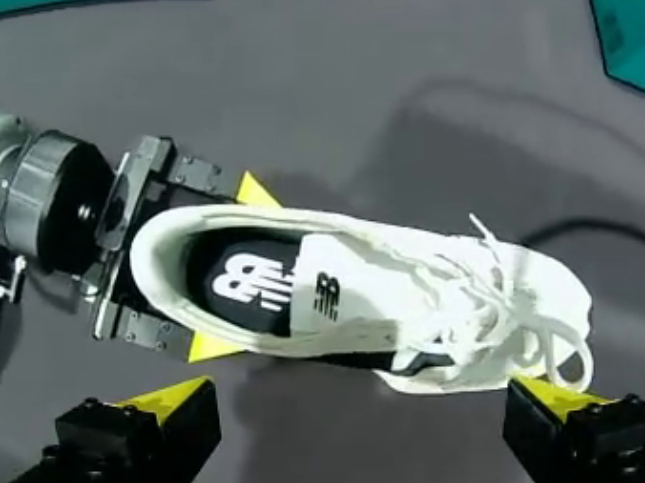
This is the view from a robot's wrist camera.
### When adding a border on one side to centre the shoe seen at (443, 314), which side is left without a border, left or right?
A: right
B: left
B

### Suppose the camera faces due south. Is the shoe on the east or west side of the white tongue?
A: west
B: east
A

